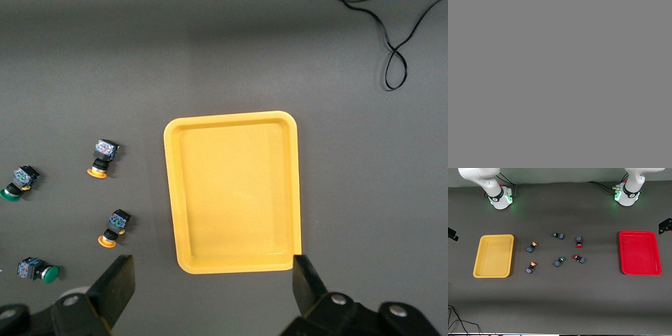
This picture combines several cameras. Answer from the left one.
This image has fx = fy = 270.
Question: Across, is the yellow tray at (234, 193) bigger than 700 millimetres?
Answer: nope

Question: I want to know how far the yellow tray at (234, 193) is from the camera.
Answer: The photo places the yellow tray at (234, 193) at a depth of 580 millimetres.

